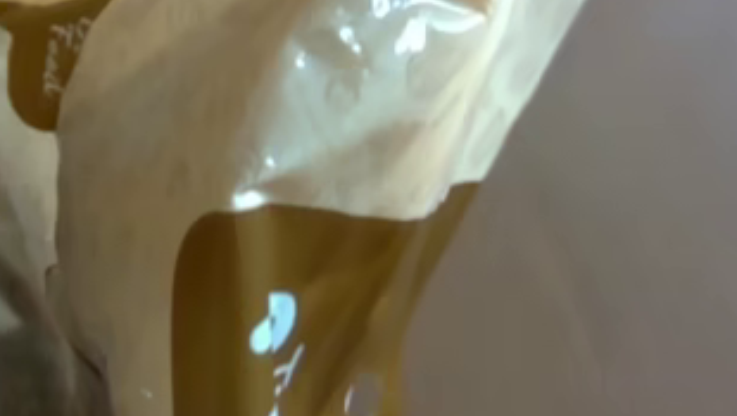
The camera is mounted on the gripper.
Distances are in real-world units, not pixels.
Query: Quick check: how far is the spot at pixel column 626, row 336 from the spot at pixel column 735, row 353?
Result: The straight-line distance between the spot at pixel column 626, row 336 and the spot at pixel column 735, row 353 is 1.7 inches.
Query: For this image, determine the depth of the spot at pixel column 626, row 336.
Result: From where the picture was taken, the spot at pixel column 626, row 336 is about 13.8 inches away.
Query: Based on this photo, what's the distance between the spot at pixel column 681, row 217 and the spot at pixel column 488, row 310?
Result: The real-world distance between the spot at pixel column 681, row 217 and the spot at pixel column 488, row 310 is approximately 3.4 inches.
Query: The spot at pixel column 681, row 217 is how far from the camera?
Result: Seen from the camera, the spot at pixel column 681, row 217 lies at a depth of 13.6 inches.
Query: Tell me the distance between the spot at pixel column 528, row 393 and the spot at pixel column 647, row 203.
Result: As the crow flies, the spot at pixel column 528, row 393 to the spot at pixel column 647, row 203 is 3.7 inches.
